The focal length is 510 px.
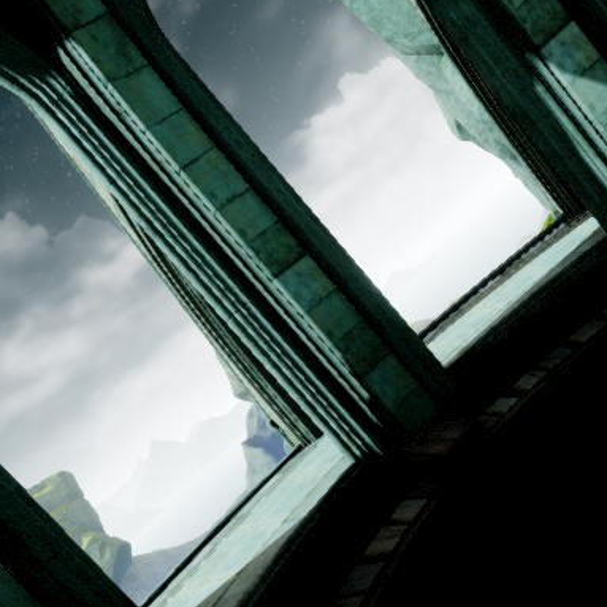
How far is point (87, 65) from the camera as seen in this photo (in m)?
4.81

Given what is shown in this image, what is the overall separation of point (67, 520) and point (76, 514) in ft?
4.03

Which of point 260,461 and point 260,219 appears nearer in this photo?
point 260,219

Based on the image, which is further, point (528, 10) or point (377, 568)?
point (528, 10)

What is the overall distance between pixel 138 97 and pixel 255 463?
65468 mm

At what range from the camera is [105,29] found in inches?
190

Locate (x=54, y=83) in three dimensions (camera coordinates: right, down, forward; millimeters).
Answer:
(-2203, -1932, 5125)

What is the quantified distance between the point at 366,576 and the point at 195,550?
4.03 metres

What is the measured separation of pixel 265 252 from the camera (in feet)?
15.4

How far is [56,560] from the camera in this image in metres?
3.25

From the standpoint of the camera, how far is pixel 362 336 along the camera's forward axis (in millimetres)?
4671

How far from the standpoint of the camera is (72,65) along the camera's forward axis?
4927 millimetres

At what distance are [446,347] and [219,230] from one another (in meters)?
3.47

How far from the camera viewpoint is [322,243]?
508 cm

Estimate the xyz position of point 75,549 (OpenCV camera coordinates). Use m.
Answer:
(-1.52, 1.68, 3.41)

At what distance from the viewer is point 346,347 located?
461 centimetres

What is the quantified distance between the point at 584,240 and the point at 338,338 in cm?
361

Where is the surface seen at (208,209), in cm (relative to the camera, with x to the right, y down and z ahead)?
(-81, -79, 477)

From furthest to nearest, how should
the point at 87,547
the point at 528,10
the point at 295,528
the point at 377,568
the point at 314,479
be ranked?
the point at 87,547 → the point at 314,479 → the point at 528,10 → the point at 295,528 → the point at 377,568

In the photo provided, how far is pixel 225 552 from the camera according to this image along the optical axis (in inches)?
233

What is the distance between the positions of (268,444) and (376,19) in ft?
205

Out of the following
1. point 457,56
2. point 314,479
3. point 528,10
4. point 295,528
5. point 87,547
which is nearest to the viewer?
point 295,528

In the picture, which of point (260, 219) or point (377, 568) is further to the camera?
point (260, 219)
